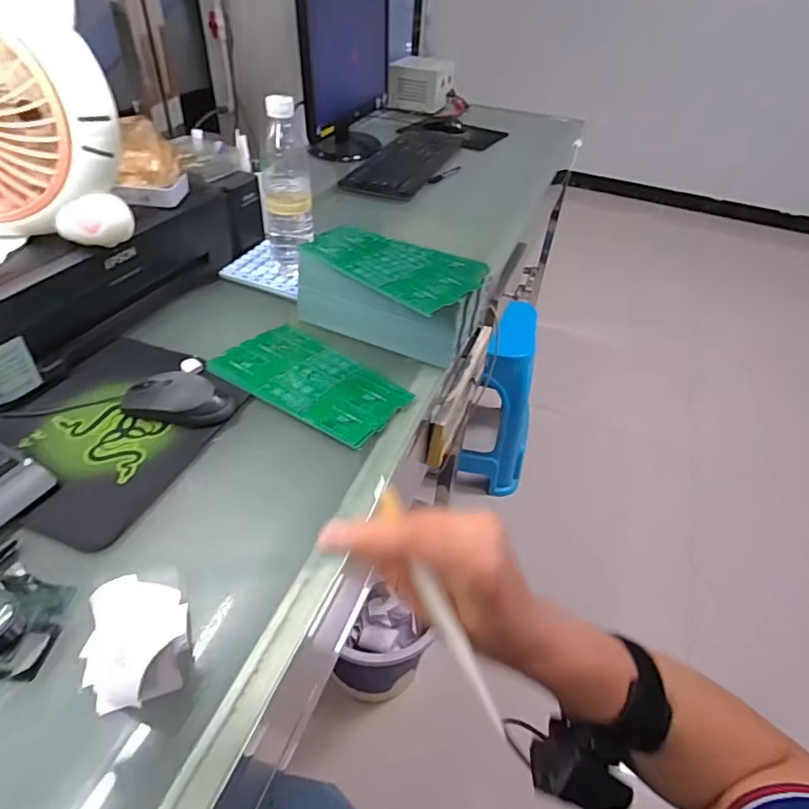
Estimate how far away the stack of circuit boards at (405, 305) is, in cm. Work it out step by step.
Edges: (298, 271), (476, 319)
True size ≈ 24.0 cm
Size in the image = √((476 - 298)² + (319 - 271)²) = 184 px
Focal length ≈ 520 px
Depth = focal length · true size / size in the image = 520 · 24.0 / 184 = 67.8 cm
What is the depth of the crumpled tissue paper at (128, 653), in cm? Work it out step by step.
Edges: (134, 573), (134, 708)
True size ≈ 9.7 cm
Size in the image = 708 - 573 = 135 px
Depth = focal length · true size / size in the image = 520 · 9.7 / 135 = 37.4 cm
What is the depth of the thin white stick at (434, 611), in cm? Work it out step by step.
Edges: (381, 491), (504, 737)
True size ≈ 14.3 cm
Size in the image = √((504 - 381)² + (737 - 491)²) = 275 px
Depth = focal length · true size / size in the image = 520 · 14.3 / 275 = 27.0 cm
